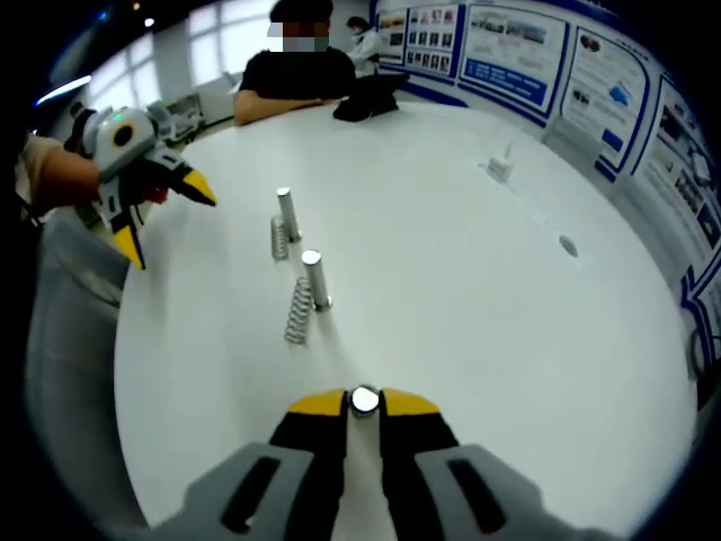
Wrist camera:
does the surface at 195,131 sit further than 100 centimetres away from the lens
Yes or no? yes
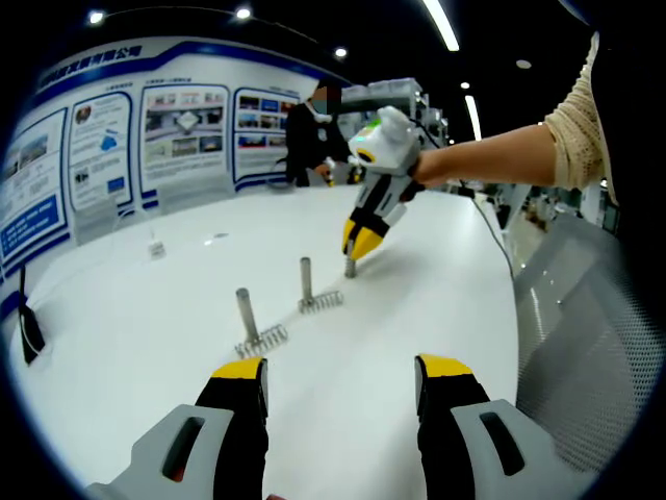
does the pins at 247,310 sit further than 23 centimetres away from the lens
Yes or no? no
